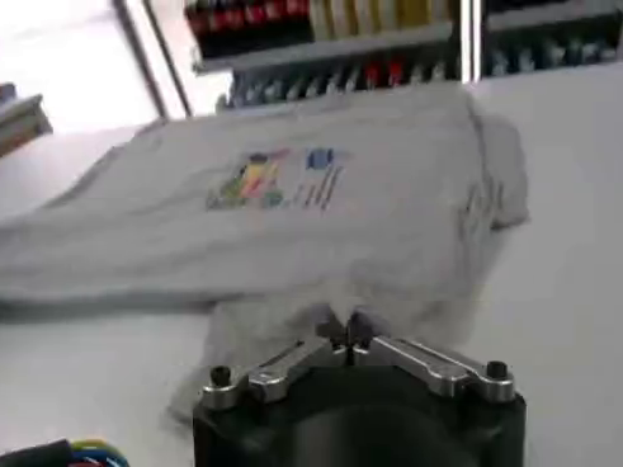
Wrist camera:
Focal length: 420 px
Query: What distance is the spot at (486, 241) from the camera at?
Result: 14.4in
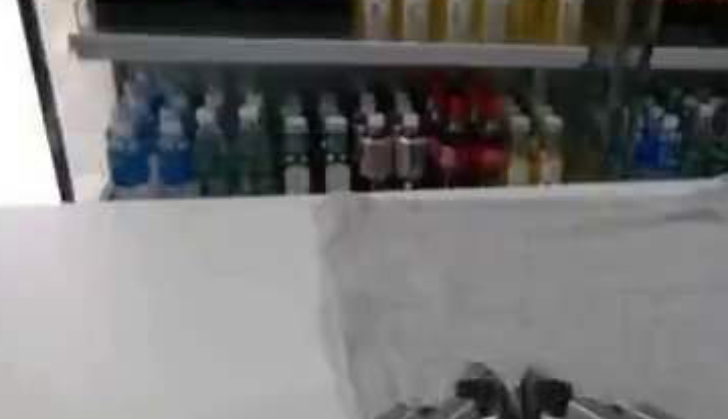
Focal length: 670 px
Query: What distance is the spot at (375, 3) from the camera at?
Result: 47.0in
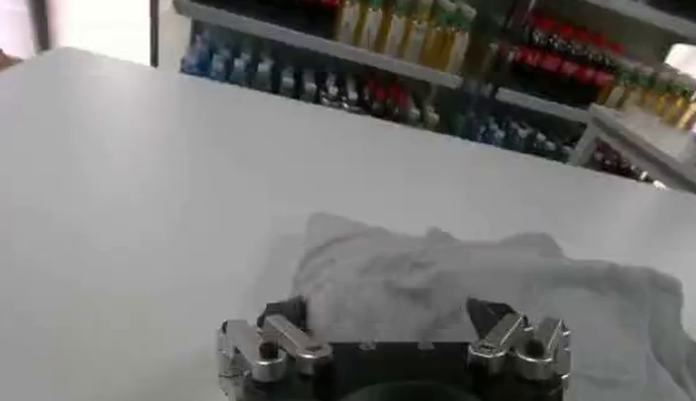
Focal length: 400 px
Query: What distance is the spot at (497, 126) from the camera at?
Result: 59.0in
